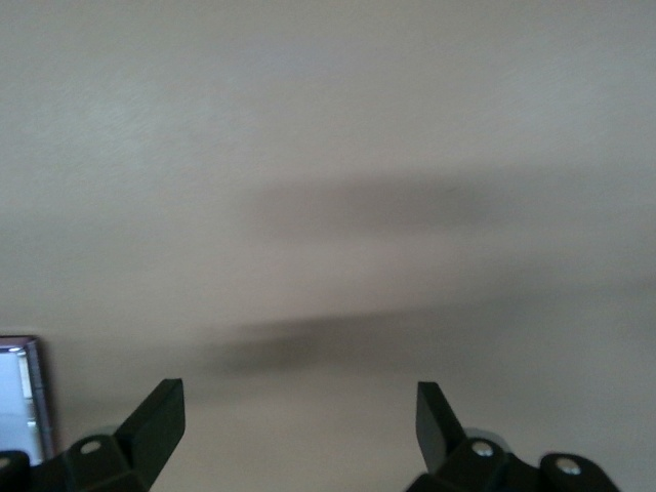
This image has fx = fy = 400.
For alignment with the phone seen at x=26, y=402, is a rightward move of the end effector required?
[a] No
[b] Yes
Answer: [a]
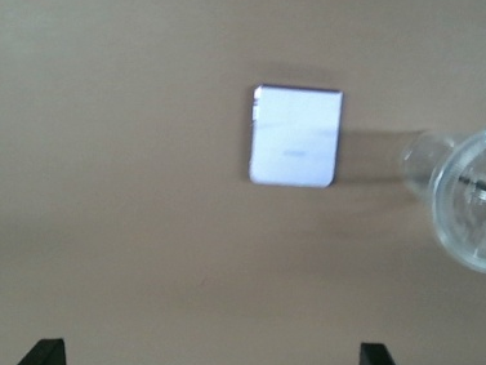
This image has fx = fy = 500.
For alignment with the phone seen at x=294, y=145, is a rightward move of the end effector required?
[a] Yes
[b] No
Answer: [a]
